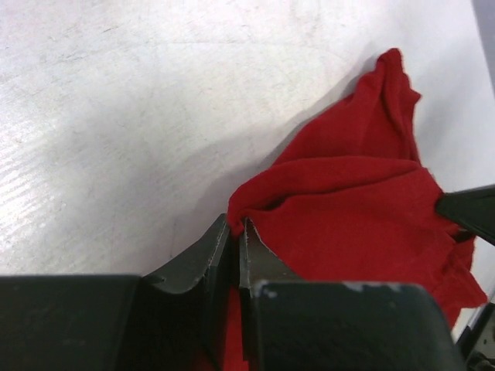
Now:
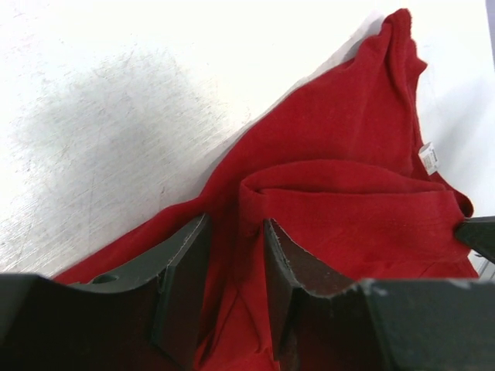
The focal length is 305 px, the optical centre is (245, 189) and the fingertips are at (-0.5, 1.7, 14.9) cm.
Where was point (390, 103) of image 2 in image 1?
[386, 133]
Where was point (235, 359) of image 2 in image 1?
out of view
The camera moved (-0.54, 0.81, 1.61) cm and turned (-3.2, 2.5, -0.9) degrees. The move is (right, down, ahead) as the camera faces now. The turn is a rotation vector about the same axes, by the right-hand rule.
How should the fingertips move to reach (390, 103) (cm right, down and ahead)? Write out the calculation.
In image 1: (386, 133)
Lens distortion: small
Corrected for the turn = (386, 133) rotated by (3.2, -2.5, 0.9) degrees = (373, 119)
Disparity in x = 373 − 390 = -17 px
Pixels from centre = 373 − 245 = 128 px
Depth = (focal length × move right − pixels from centre × move ahead) ÷ disparity = (305 × (-0.54) − 128 × 1.61) ÷ (-17) = (-164.7 − 206.08) ÷ (-17) = -370.78 ÷ (-17) = 21.8 cm
Right of the camera = (x − centre x) × depth ÷ focal length = (390 − 245) × 21.8 ÷ 305 = 10.4 cm
Down from the camera = (y − centre y) × depth ÷ focal length = (103 − 189) × 21.8 ÷ 305 = -6.1 cm
Offset = (right, down, depth) − fingertips = (10.4, -6.1, 21.8) − (-0.5, 1.7, 14.9) = (10.9, -7.8, 6.9) cm
Is that point where the fingertips would close? no
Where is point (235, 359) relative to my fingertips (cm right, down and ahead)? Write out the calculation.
In image 1: out of view, so can't triangulate
Depth by eye ≈ 15.9 cm
Right of the camera = (x − centre x) × depth ÷ focal length = (235 − 245) × 15.9 ÷ 305 = -0.5 cm
Down from the camera = (y − centre y) × depth ÷ focal length = (359 − 189) × 15.9 ÷ 305 = 8.9 cm
Offset = (right, down, depth) − fingertips = (-0.5, 8.9, 15.9) − (-0.5, 1.7, 14.9) = (0.0, 7.2, 1.0) cm
Is that point where the fingertips would close? no
